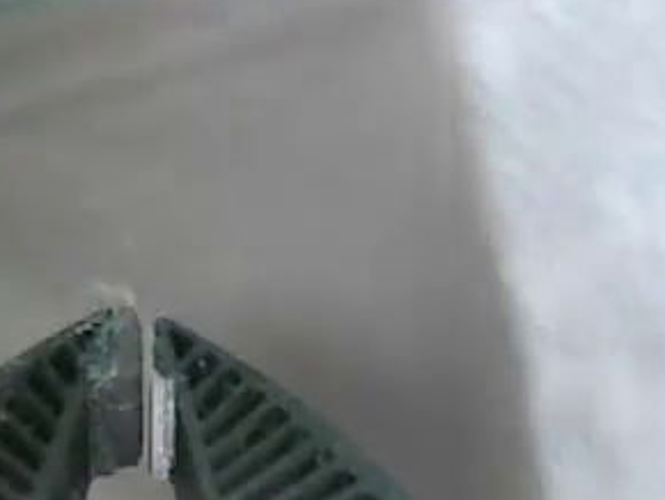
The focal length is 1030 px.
The olive shirt seen at <35, 198> and pixel <526, 125> differ in depth, and the closer of them is the olive shirt seen at <35, 198>.
The scene depth at pixel <434, 244> is 24.0 cm.
The distance of pixel <237, 202> from the olive shirt seen at <35, 198> is about 4.3 cm.
The scene depth at pixel <44, 287> is 20.8 cm.
The depth of pixel <237, 202> is 22.1 cm.
The distance from the camera to pixel <404, 395> is 24.1 cm.
Seen from the camera, pixel <604, 246> lies at a depth of 25.7 cm.
Along the camera's viewing axis, pixel <280, 303> is 22.8 cm out.
